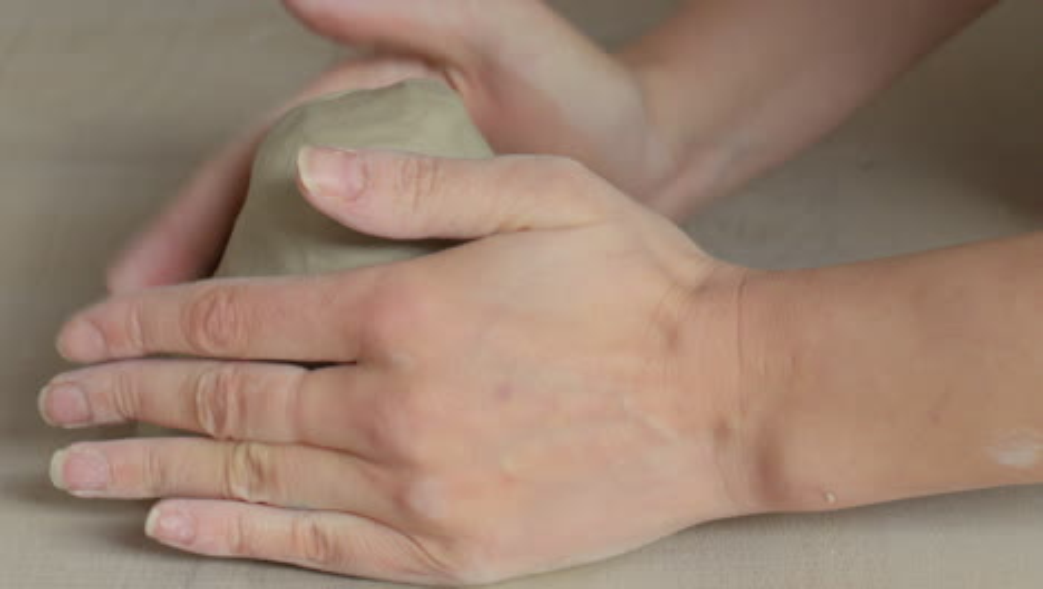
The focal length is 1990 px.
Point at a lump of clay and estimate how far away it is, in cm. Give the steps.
Pixel: (339, 126)
Endpoints: (139, 425), (442, 85)
Size in the image = √((442 - 139)² + (425 - 85)²) = 455 px
Real size ≈ 11.5 cm
Distance from the camera = focal length × real size / size in the image = 1990 × 11.5 / 455 = 50.3 cm
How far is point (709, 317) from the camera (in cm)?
47.3
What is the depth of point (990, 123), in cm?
63.5
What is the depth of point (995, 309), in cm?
44.6
